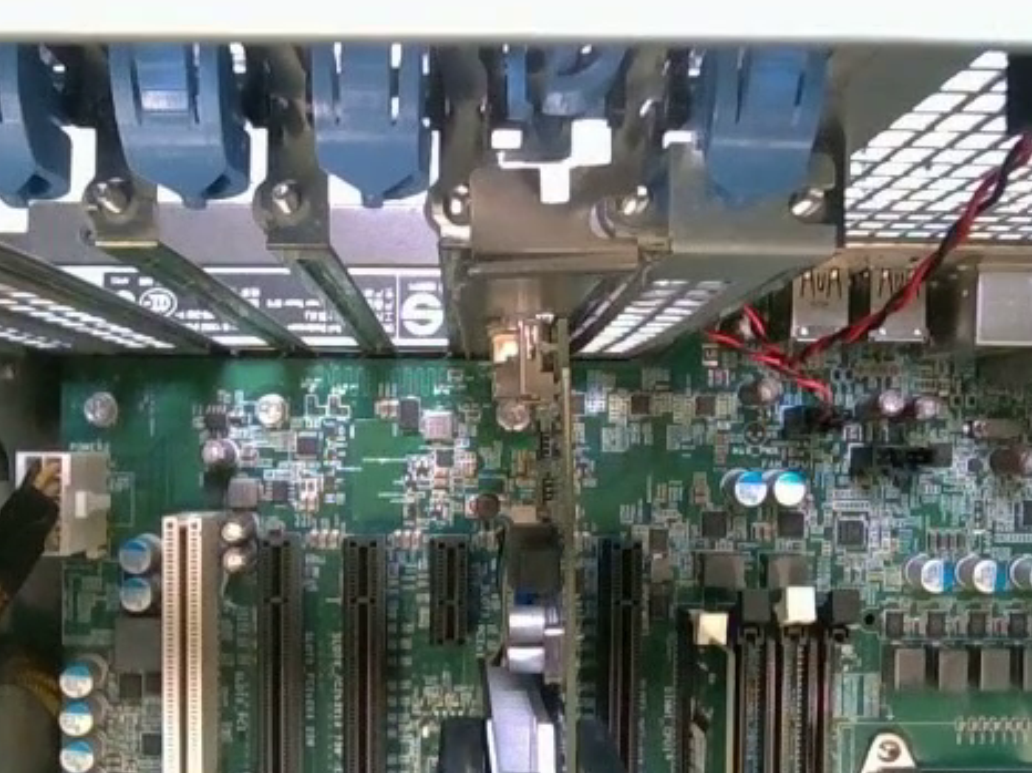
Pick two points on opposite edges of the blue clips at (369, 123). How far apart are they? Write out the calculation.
Physical span ~ 1.1 cm
Edge pixels: (315, 125), (421, 122)
Span in pixels = sqrt((421 - 315)**2 + (125 - 122)**2) = 106 px
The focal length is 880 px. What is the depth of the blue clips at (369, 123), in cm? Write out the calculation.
Distance = focal length * physical span / span in pixels = 880 * 1.1 / 106 = 9.1 cm
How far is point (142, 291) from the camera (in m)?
0.14
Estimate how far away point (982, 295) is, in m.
0.18
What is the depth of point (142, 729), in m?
0.21
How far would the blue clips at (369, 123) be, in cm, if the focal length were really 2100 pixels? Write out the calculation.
Distance = focal length * physical span / span in pixels = 2100 * 1.1 / 106 = 21.8 cm
